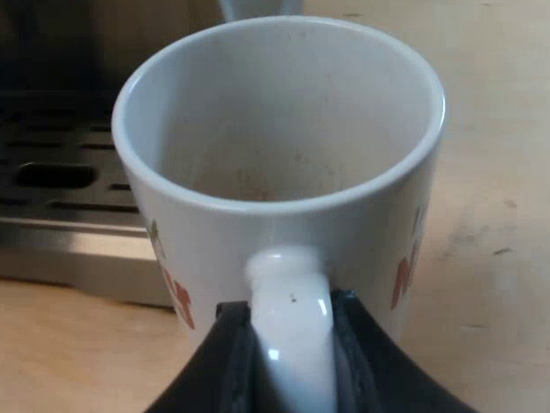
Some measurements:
### Can you tell how far the drip tray near (61, 168) is from the camera (cm)? Use a full sentence.
From the viewpoint of this photo, the drip tray near (61, 168) is 33.9 centimeters away.

### Can you tell how far the mug near (284, 123) is from the camera (cm)? Use a full sentence.
From the viewpoint of this photo, the mug near (284, 123) is 18.4 centimeters away.

### Can you tell how far the point at (281, 214) is from the camera (cm)? Use a full sentence.
From the viewpoint of this photo, the point at (281, 214) is 11.4 centimeters away.

### Can you tell how far the point at (143, 123) is from the camera (cm)? Use a full sentence.
From the viewpoint of this photo, the point at (143, 123) is 15.1 centimeters away.

### Can you tell how far the point at (473, 157) is from the camera (cm)? Use a full sentence.
From the viewpoint of this photo, the point at (473, 157) is 36.7 centimeters away.

